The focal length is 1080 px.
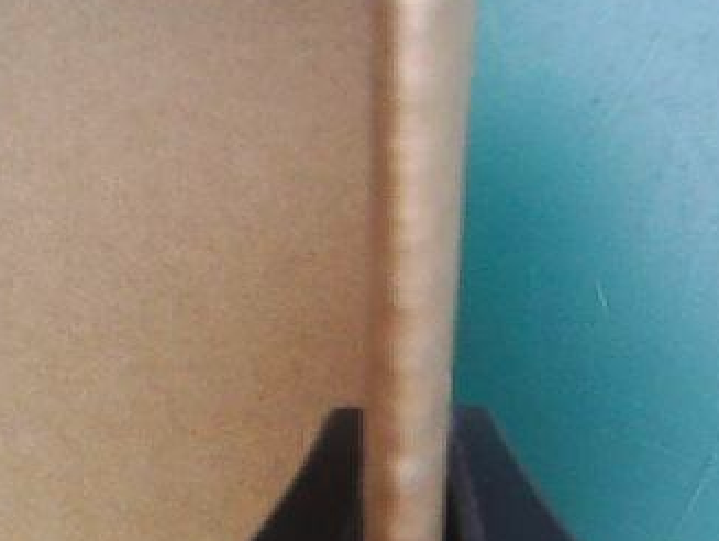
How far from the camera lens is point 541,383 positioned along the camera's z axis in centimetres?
31.1

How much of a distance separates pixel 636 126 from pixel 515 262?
52mm

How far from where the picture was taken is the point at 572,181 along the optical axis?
12.10 inches

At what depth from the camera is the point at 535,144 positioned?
1.017 ft

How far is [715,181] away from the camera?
0.972 ft

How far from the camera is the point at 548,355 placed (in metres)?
0.310

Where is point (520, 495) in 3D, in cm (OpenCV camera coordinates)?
(1.5, 2.1, 10.0)

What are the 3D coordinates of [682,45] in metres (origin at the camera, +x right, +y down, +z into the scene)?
(0.090, -0.063, 0.298)

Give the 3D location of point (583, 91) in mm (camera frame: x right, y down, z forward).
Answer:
(64, -51, 306)

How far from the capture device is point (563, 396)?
30.9cm

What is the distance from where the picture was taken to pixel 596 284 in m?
0.306

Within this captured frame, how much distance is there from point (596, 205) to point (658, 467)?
74mm

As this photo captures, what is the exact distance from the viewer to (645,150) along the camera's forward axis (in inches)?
11.86

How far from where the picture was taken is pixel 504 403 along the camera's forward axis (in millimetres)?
314
